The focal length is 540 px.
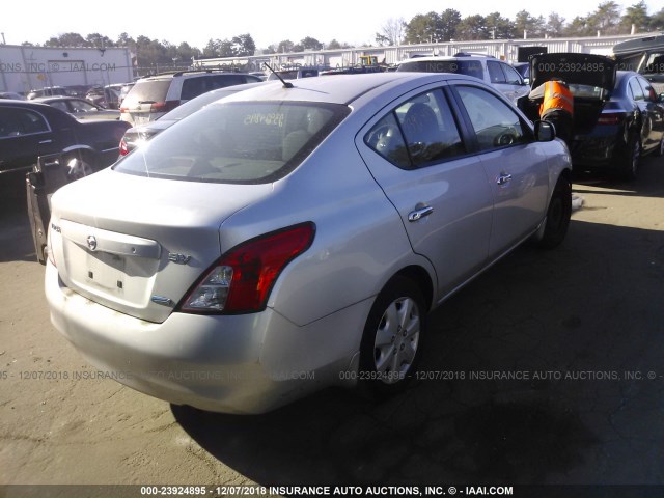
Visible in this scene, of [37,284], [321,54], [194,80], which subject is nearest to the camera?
[37,284]

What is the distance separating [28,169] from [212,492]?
267 inches

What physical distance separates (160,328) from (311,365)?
2.19 ft

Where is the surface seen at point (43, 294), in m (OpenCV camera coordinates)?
(-2.61, 0.41, 4.87)

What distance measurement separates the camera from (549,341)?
11.9 feet

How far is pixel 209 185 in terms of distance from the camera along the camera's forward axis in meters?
2.56

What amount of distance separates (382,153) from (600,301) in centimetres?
240

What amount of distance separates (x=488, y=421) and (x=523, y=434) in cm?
19

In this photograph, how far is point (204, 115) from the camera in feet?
11.2

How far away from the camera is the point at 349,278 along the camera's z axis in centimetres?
249

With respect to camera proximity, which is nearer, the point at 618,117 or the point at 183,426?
the point at 183,426

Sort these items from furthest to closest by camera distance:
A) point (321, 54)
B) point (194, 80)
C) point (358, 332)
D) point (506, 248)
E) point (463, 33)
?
point (463, 33)
point (321, 54)
point (194, 80)
point (506, 248)
point (358, 332)

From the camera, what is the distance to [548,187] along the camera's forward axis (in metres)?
4.66

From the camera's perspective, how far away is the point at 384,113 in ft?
9.79

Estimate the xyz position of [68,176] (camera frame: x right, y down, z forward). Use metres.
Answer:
(-2.64, -0.72, 5.43)

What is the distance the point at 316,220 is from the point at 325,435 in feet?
3.91

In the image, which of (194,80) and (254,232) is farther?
(194,80)

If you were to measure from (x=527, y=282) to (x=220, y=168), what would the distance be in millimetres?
2969

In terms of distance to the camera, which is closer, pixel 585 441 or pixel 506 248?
pixel 585 441

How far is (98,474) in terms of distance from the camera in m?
2.62

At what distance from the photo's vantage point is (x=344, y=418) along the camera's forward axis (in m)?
2.96

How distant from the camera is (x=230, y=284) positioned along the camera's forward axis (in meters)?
2.16

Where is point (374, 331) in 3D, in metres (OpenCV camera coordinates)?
(0.21, 0.41, 2.71)
